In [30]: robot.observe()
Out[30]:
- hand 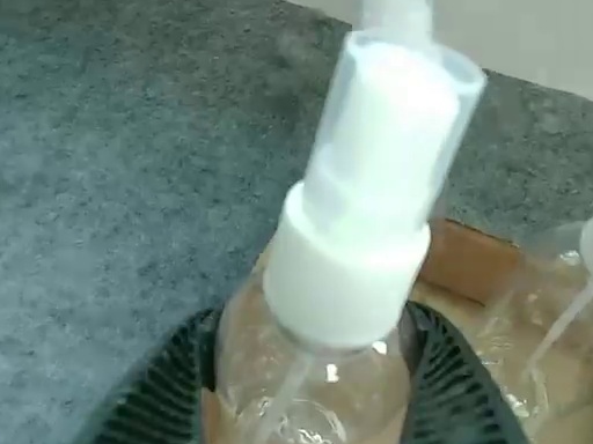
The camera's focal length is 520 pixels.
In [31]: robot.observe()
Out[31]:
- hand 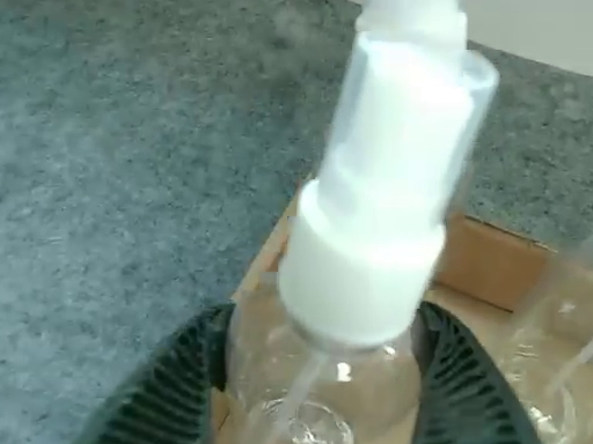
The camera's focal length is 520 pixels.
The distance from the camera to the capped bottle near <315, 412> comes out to 10.1 cm.
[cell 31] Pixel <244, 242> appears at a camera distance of 21.6 cm.
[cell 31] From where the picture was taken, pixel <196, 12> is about 29.9 cm away.
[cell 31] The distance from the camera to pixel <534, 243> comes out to 16.9 cm.
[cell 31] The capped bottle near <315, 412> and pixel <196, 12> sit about 25.9 cm from each other.
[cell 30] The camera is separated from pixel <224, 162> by 26.4 cm.
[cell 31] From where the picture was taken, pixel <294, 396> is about 9.9 cm away.
